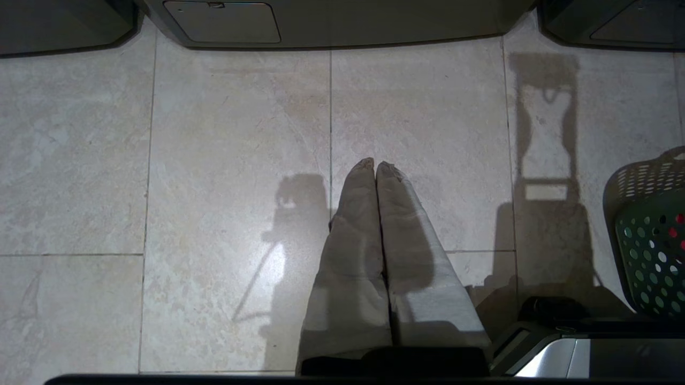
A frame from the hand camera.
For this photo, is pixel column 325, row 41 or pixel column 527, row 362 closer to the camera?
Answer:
pixel column 527, row 362
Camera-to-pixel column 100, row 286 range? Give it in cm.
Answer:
62.7 cm
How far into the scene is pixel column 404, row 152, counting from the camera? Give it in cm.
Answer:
64.9 cm
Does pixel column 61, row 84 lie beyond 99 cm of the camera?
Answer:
no
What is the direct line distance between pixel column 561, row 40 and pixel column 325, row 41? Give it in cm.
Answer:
44.7 cm
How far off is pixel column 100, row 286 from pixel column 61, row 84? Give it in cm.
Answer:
38.3 cm
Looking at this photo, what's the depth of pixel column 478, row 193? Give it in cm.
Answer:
64.1 cm
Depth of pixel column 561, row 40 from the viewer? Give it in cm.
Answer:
66.1 cm
